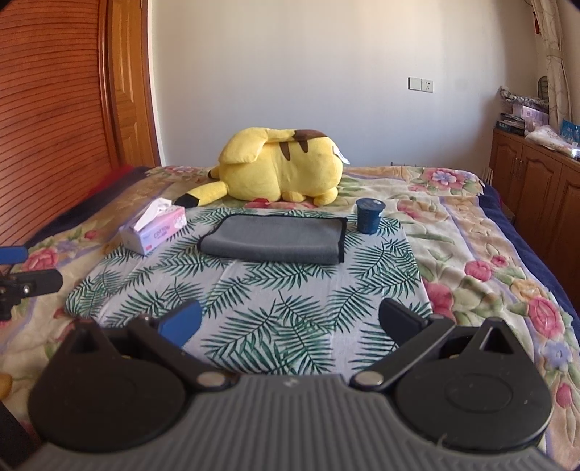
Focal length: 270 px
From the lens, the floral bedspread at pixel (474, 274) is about 47.3 cm away.
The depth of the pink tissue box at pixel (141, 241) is 51.0 cm.
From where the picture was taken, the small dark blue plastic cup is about 56.3 cm away.
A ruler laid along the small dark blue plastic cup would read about 8.1 cm.
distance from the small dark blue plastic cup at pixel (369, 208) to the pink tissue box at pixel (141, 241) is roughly 49.7 cm
